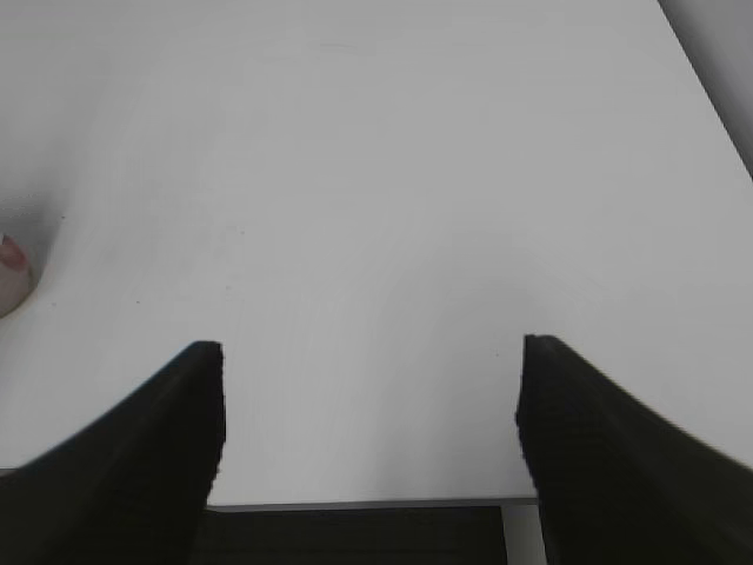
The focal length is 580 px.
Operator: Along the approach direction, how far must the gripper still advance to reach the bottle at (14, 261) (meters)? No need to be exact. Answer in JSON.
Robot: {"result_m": 0.28}
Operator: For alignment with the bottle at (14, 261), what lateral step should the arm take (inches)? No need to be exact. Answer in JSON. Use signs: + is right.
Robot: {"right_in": -10}
